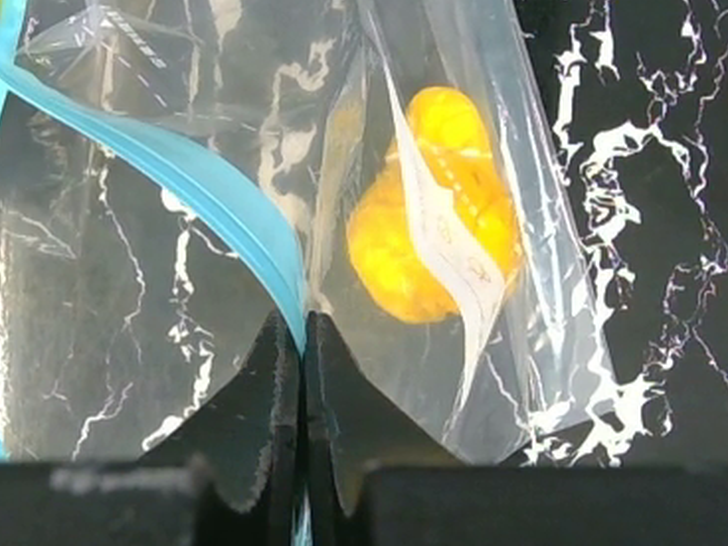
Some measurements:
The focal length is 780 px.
Tell me the distance between the camera and the yellow fruit at <398, 258>.
A: 29.4 centimetres
B: 14.2 centimetres
Answer: A
Tell me the distance between the camera and the open zip-top bag at <184, 242>.
A: 47.3 centimetres
B: 21.1 centimetres
C: 31.6 centimetres
D: 14.1 centimetres
Answer: C
Tell me the distance between the camera and the spot at <679, 384>.
A: 137.1 centimetres
B: 269.7 centimetres
C: 69.7 centimetres
D: 35.4 centimetres
Answer: D
Tell me the distance between the camera and the spot at <558, 325>.
A: 34.3 centimetres
B: 17.9 centimetres
C: 65.4 centimetres
Answer: A
Tell me the distance between the camera and the spot at <38, 196>.
A: 30.5 centimetres
B: 17.2 centimetres
Answer: A
Tell me the distance between the camera and the spot at <459, 109>.
A: 30.0 centimetres
B: 8.2 centimetres
C: 15.7 centimetres
Answer: A
Compute the depth of the spot at <93, 303> in camera coordinates.
A: 31.5 centimetres
B: 61.9 centimetres
Answer: A
What's the depth of the spot at <568, 230> in this frame?
A: 64.2 centimetres
B: 17.6 centimetres
C: 33.7 centimetres
Answer: C
